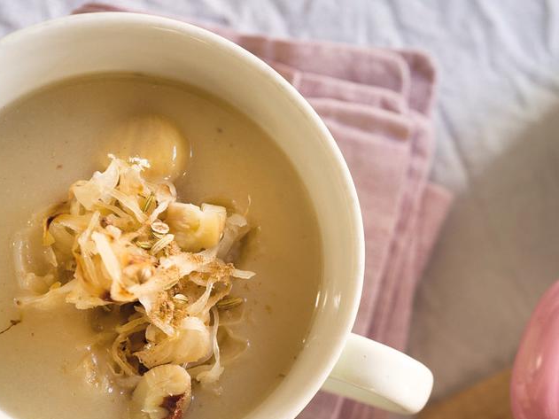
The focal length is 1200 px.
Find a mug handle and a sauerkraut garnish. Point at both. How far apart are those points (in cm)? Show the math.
Mug handle: at (380, 376), depth ≈ 28.9 cm
Sauerkraut garnish: at (141, 283), depth ≈ 27.9 cm
Difference across the image ≈ 6.2 cm
Depth difference = 28.9 − 27.9 = 1.0 cm
Total distance = √(difference across the image² + depth difference²) = √(6.2² + 1.0²) = 6.3 cm
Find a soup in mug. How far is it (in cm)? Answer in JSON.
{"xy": [124, 262], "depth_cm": 27.9}
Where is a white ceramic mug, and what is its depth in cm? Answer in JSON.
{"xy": [188, 66], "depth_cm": 30.3}
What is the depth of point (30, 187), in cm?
30.1
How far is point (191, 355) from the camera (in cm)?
29.2
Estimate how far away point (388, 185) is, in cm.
36.6
